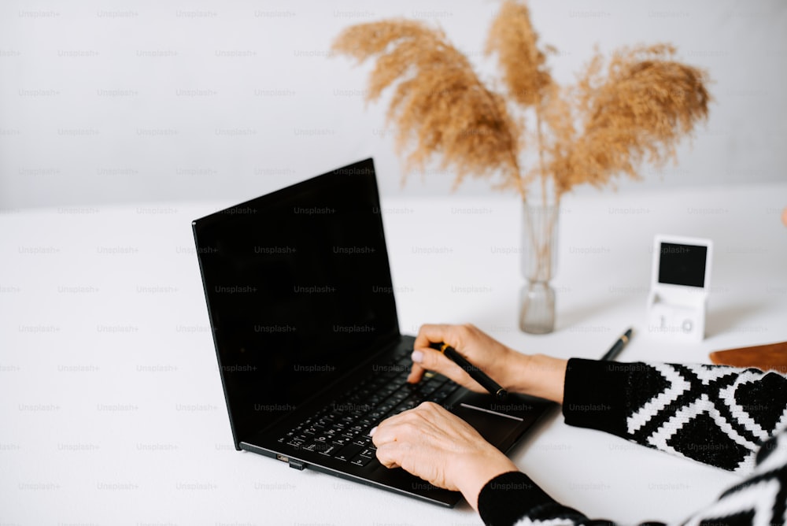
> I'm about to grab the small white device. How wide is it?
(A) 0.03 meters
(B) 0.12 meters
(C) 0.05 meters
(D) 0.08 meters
(D) 0.08 meters
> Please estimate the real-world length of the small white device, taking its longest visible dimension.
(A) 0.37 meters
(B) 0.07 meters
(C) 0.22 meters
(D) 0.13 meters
(D) 0.13 meters
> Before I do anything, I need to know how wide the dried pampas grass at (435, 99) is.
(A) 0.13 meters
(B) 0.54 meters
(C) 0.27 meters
(A) 0.13 meters
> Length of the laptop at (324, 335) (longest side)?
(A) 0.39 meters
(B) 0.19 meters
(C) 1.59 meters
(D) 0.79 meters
(A) 0.39 meters
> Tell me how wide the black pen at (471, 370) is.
0.01 meters
